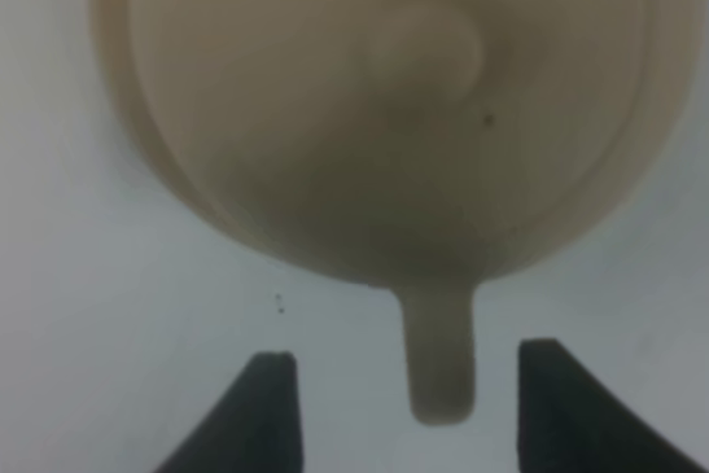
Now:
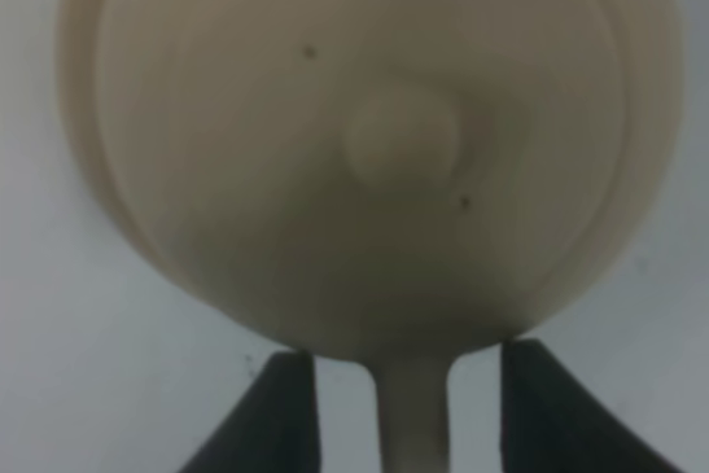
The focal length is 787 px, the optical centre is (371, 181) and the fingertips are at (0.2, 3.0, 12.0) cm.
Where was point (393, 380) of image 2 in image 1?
[416, 304]
